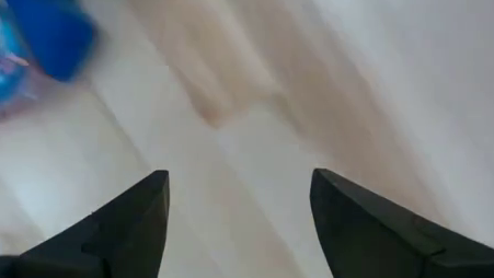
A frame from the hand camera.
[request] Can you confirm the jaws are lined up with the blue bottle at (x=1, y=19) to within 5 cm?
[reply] Nope.
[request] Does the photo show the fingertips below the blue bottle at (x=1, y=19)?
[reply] Yep.
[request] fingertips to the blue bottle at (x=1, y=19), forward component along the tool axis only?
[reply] 3 in.
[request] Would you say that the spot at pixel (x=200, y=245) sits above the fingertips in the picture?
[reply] Nope.
